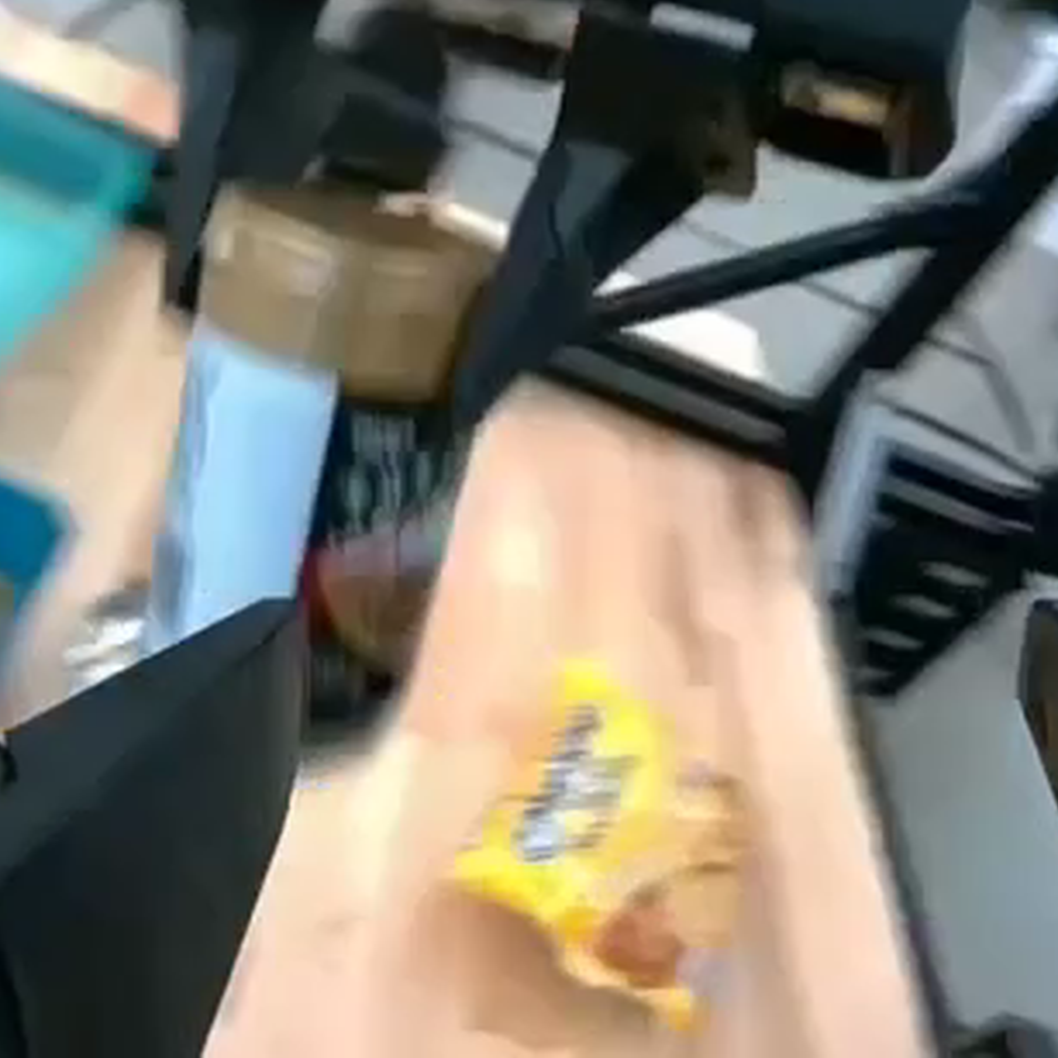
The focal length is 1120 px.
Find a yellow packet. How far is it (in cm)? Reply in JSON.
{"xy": [601, 852], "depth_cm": 45.4}
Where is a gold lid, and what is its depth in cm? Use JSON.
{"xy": [346, 277], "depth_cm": 19.0}
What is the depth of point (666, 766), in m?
0.506
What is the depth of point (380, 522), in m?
0.204
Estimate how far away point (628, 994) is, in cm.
43.7
